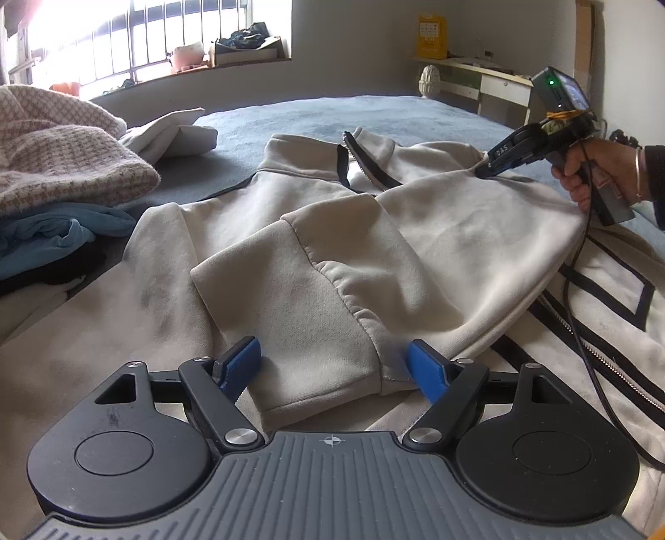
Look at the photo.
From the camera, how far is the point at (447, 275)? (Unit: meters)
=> 0.205
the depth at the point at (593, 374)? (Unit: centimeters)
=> 13.7
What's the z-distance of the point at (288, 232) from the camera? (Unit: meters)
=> 0.185
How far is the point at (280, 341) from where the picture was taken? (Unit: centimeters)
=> 15.1
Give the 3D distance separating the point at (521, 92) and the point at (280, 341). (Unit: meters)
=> 1.503
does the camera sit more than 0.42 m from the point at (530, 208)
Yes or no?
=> no
